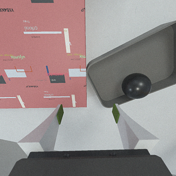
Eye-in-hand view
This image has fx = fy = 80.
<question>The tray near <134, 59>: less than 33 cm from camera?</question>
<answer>Yep</answer>
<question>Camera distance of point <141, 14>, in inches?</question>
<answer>4.5 in</answer>
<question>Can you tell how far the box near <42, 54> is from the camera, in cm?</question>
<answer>10.7 cm</answer>
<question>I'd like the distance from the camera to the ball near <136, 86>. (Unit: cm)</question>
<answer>11.8 cm</answer>
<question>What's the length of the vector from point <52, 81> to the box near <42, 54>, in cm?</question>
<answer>3.8 cm</answer>
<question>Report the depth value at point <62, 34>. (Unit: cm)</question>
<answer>9.7 cm</answer>
